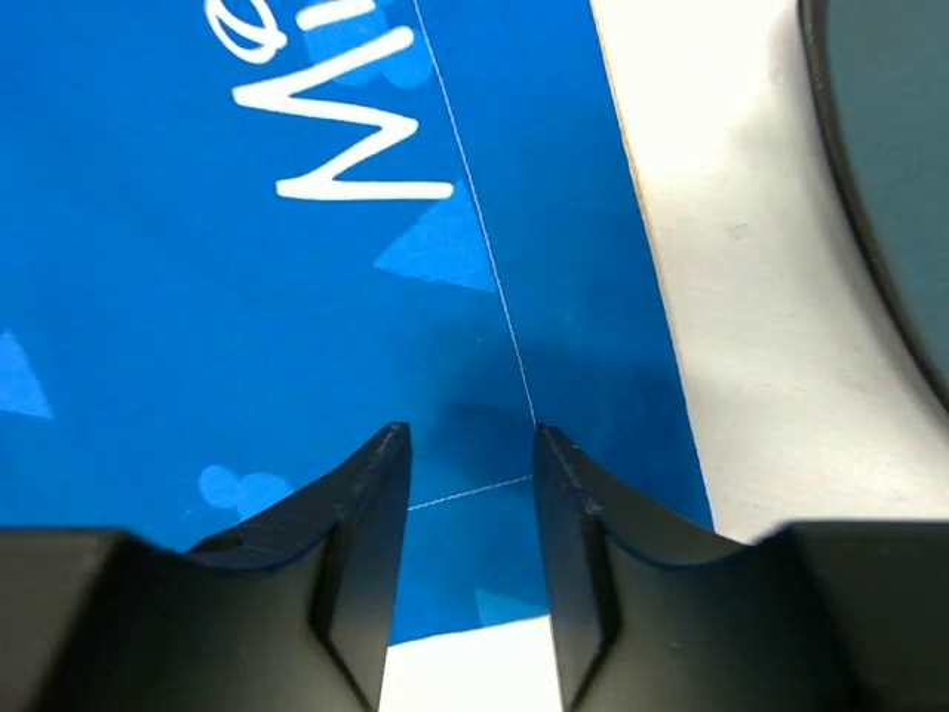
Q: Hit the placemat at pixel <223, 341> sideways toward the nearest side edge of the frame. Which way is that, left or right?
A: left
Q: From which side should air be blown at the placemat at pixel <223, 341> to move it away from the photo's middle, left or right?
A: right
